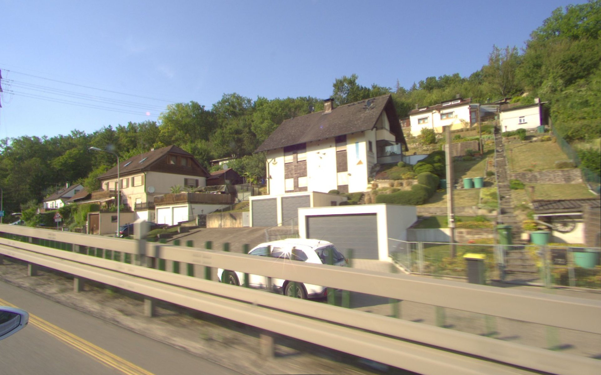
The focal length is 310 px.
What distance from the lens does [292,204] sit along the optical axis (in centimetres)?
2299

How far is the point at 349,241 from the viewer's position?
15698 millimetres

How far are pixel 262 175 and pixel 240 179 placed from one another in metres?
4.92

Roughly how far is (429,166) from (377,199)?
23.4 feet

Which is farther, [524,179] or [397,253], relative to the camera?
[524,179]

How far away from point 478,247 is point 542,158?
25470 millimetres

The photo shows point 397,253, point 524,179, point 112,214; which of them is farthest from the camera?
point 112,214

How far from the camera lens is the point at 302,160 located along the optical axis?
32.9 m

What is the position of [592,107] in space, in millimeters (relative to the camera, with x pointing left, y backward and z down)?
(-33269, -35121, -9388)

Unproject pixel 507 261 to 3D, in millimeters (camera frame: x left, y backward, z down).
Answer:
(-8290, -12327, 2643)

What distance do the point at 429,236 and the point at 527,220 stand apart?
5.30 m

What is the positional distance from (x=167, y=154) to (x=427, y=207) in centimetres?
3254

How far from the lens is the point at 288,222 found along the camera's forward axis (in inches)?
907

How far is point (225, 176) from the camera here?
44.6 meters

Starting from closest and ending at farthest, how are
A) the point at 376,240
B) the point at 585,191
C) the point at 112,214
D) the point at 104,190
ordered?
the point at 376,240
the point at 585,191
the point at 112,214
the point at 104,190

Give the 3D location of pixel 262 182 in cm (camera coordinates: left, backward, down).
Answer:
(587, -4653, -155)

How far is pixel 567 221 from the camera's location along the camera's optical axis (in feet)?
42.8

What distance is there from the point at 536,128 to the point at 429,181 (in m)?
26.8

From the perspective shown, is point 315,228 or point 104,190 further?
point 104,190

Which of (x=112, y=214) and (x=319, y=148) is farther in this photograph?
(x=112, y=214)

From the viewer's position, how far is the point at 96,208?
124 feet

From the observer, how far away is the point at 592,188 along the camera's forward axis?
21.9 metres

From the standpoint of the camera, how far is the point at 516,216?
58.8ft
